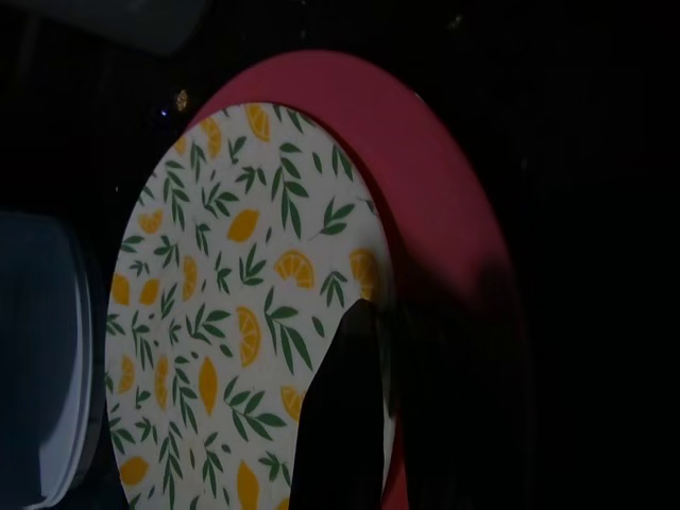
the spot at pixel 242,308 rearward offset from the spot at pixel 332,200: 27 millimeters
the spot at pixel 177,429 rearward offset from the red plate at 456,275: 83 millimeters
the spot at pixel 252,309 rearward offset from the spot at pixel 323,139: 24 millimeters
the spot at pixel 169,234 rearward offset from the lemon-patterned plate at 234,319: 34 millimeters
